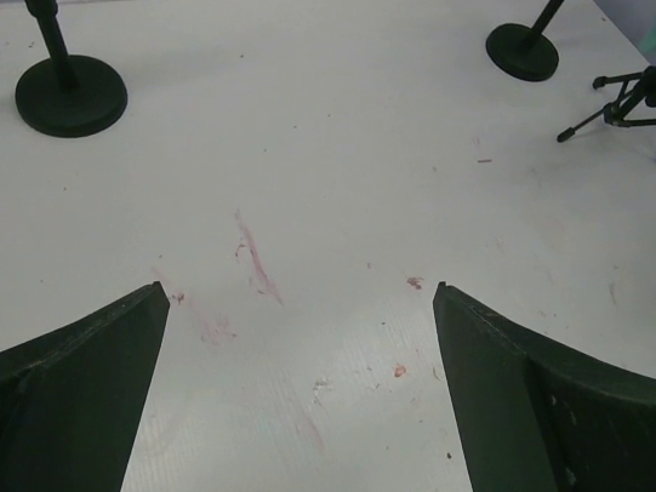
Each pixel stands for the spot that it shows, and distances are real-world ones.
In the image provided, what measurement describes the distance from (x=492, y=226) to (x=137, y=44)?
474 mm

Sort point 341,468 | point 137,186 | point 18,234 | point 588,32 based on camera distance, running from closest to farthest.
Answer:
point 341,468
point 18,234
point 137,186
point 588,32

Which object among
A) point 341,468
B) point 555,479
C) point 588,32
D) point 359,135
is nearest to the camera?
point 555,479

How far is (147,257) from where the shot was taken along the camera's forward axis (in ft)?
1.444

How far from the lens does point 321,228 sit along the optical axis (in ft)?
1.618

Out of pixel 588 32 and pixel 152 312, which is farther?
pixel 588 32

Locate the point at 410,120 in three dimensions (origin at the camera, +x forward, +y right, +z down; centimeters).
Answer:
(59.2, 10.3, -15.7)

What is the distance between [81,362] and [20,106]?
491mm

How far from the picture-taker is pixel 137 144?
49.6 centimetres

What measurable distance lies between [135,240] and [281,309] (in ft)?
0.505

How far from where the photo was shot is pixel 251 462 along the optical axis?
0.378m

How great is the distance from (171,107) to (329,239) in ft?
0.775

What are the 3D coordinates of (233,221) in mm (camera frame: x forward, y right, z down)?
(476, -95, -25)

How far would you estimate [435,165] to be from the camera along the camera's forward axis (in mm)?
565

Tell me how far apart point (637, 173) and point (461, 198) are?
27.2 cm

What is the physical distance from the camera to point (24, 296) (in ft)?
1.317

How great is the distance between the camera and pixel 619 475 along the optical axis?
0.061 m

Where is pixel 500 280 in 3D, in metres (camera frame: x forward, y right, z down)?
(0.507, 0.183, 0.037)

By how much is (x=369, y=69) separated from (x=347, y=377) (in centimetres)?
40.4

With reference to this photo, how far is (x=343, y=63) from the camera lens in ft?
2.031

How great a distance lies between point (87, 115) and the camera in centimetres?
48.4

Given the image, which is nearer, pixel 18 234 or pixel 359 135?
pixel 18 234
